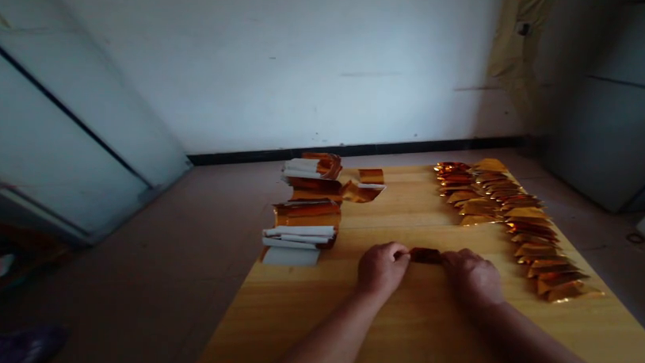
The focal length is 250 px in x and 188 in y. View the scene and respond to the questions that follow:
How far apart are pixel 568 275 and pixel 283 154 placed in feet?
6.404

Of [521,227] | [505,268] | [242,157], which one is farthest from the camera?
[242,157]

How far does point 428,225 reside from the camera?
508mm

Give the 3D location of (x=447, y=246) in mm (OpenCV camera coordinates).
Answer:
(235, 168, 446)

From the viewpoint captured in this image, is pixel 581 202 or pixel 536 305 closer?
pixel 536 305

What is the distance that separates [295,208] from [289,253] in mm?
127

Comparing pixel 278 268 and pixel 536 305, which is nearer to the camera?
pixel 536 305

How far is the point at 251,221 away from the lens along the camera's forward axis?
2.103 m

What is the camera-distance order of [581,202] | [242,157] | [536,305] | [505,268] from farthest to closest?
1. [242,157]
2. [581,202]
3. [505,268]
4. [536,305]

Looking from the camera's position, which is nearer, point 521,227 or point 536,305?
point 536,305

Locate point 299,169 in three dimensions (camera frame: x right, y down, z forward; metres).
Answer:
(-0.053, -0.043, 0.671)

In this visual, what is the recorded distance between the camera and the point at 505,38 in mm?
1038

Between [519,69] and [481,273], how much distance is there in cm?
156.2

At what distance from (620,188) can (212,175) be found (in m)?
2.484

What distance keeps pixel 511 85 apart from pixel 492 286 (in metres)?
1.563

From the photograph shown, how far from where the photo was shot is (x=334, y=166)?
0.722 meters

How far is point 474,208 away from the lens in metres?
0.492

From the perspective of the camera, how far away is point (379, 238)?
513 millimetres

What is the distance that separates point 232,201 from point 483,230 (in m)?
1.942

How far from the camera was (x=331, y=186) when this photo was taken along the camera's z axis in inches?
26.31

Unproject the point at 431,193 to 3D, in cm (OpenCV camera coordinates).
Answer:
(26.8, 4.2, 58.7)

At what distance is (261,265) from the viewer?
534 mm

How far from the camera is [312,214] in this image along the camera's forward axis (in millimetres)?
580
